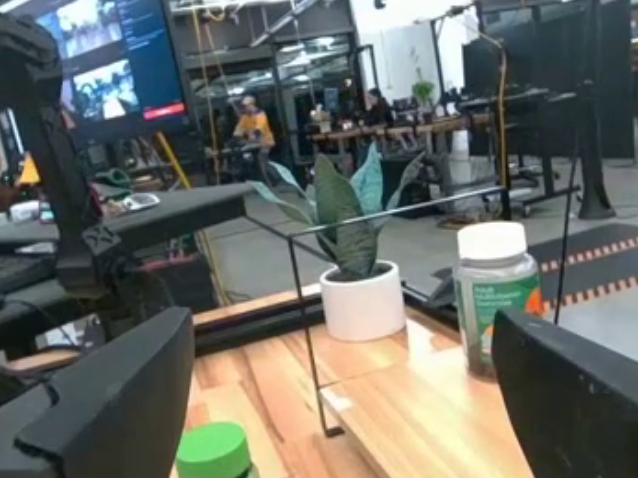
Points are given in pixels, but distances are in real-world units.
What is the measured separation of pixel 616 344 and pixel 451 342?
6.561ft

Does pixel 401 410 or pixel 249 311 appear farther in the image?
pixel 249 311

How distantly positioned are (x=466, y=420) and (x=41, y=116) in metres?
0.524

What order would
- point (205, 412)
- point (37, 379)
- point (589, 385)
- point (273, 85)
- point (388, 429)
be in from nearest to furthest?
1. point (589, 385)
2. point (388, 429)
3. point (205, 412)
4. point (37, 379)
5. point (273, 85)

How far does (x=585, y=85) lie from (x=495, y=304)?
3466 mm

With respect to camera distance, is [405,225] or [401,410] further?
[405,225]

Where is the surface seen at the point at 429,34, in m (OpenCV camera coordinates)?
(0.904, -1.691, 4.935)

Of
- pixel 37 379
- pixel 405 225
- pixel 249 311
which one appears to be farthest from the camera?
pixel 405 225

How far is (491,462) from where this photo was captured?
0.374 m

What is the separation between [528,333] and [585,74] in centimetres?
381.6

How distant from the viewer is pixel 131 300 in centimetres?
71.4

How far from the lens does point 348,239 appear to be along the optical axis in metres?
0.691

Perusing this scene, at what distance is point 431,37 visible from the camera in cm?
491.2

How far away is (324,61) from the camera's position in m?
4.975

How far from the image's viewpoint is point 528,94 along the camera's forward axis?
3.551 m

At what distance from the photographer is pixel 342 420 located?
1.504 feet

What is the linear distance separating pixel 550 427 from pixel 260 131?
4.719 metres

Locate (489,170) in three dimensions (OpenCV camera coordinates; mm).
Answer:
(1231, -499, 4370)

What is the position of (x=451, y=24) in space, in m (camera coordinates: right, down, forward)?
(1.077, -1.752, 4.898)

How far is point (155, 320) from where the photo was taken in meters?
0.098

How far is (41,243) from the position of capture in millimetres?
1126

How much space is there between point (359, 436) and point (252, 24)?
5.055 m

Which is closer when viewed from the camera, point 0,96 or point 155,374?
point 155,374
